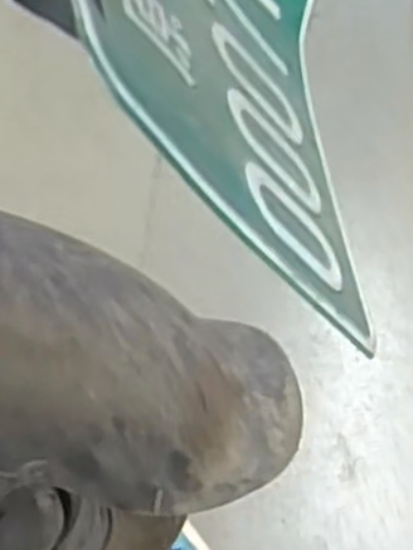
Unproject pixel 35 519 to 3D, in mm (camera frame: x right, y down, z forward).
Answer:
(-80, 116, 451)

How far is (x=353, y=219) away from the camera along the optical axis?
2.613 feet

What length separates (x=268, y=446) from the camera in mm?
405

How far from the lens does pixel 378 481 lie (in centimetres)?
65.6

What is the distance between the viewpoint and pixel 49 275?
0.33 metres

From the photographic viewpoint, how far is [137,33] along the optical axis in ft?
0.62

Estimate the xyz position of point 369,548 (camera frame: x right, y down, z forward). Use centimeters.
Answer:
(11.2, 18.8, 63.2)

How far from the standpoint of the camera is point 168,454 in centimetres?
36.8

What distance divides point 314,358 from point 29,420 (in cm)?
41.1

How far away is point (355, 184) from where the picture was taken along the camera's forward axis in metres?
0.81

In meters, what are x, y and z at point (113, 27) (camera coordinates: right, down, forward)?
(-0.018, -0.048, 0.185)

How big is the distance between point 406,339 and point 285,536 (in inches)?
7.03

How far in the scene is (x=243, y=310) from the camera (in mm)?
754

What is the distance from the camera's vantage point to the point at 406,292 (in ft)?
2.43

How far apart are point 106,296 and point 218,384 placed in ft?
0.23

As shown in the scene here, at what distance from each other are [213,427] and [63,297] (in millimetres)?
93
